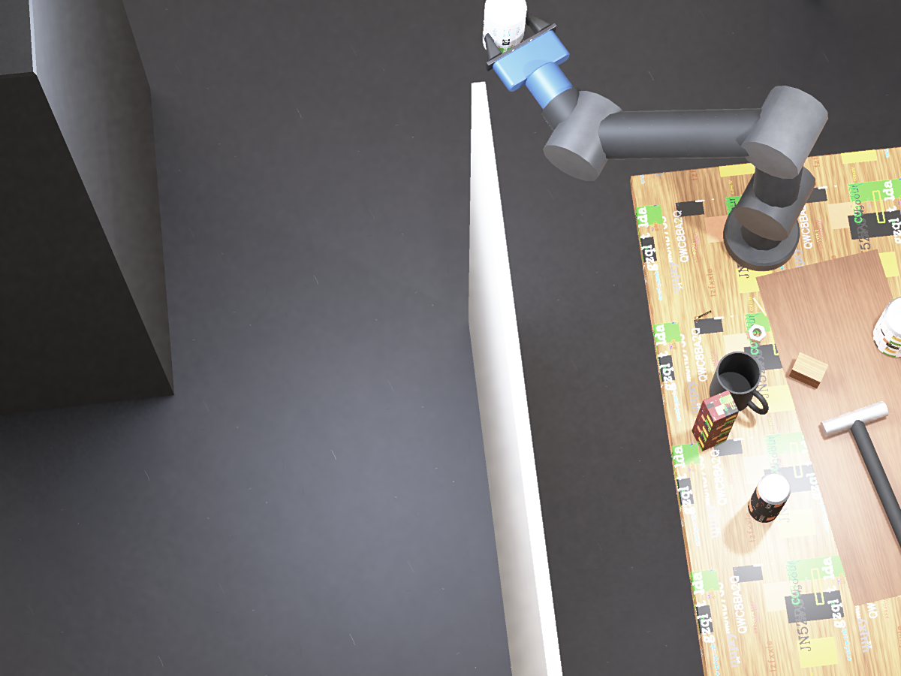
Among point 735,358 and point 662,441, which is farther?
point 662,441

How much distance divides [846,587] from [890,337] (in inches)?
16.44

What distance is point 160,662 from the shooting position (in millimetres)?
4264

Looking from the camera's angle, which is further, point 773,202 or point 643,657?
point 643,657

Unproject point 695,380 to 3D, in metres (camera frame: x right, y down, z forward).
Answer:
(0.412, 0.071, 3.683)

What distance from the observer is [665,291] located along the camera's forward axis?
3.732 metres

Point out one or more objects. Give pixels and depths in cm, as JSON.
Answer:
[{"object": "nut", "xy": [760, 330], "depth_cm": 370.0}]

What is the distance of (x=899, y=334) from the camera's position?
11.784 ft

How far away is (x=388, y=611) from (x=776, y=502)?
1071mm

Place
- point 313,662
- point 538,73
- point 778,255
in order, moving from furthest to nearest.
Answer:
point 313,662 > point 778,255 > point 538,73

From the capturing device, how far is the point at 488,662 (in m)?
4.263

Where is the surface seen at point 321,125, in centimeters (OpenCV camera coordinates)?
(-27.1, -44.6, 461.4)

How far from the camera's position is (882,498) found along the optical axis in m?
3.598

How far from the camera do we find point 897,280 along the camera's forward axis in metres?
3.737

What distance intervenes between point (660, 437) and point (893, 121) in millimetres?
857

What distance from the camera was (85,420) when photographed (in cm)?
441.6

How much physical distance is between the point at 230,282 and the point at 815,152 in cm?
124.8

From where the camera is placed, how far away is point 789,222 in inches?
139.64
